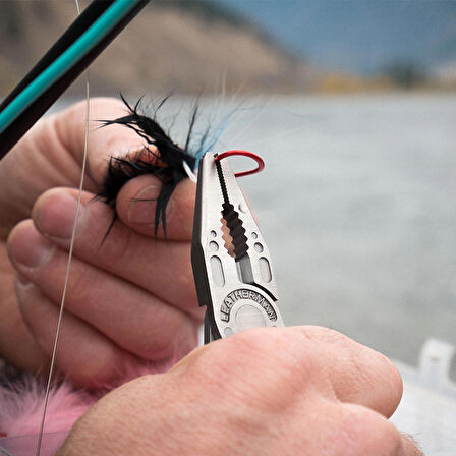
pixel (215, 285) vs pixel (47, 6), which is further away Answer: pixel (47, 6)
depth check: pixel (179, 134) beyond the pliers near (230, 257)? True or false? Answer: true
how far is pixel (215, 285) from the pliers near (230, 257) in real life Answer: 0.4 inches
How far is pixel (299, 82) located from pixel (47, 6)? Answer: 3.2 inches
